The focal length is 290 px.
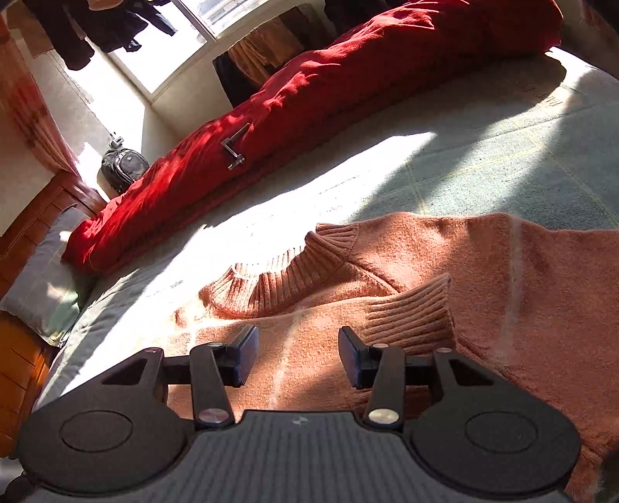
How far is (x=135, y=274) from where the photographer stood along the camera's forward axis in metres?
0.674

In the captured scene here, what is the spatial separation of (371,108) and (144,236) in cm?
68.2

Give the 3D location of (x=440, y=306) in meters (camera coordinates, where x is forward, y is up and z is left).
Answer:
(0.149, -0.023, -0.079)

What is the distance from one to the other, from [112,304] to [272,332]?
635 mm

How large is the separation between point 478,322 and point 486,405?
109 millimetres

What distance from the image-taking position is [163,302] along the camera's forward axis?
460 mm

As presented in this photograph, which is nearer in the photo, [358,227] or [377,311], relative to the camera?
[377,311]

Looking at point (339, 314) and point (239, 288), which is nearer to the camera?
point (339, 314)

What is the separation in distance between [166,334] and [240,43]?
1529 millimetres

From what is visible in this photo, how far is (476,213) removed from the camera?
0.655 feet

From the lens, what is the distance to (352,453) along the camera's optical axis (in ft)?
0.154

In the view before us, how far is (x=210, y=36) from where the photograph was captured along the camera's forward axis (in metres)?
1.583

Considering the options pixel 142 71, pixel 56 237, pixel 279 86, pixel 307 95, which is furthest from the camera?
pixel 142 71

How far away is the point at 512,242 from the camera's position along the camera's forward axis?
153 mm

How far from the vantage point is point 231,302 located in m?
0.304

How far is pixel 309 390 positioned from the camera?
174 millimetres

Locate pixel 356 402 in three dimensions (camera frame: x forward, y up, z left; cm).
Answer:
(15.5, -8.0, -3.4)

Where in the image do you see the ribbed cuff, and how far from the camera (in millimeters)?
[409, 313], 162 millimeters
